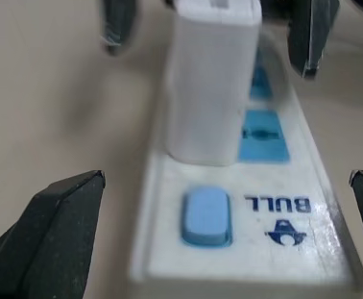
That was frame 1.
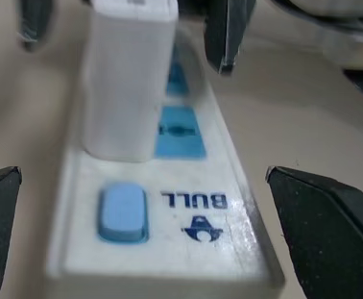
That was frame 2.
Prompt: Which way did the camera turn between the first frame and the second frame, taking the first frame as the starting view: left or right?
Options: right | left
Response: right

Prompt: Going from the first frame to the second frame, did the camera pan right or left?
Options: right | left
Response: right

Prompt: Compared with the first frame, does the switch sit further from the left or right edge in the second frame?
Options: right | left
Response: right

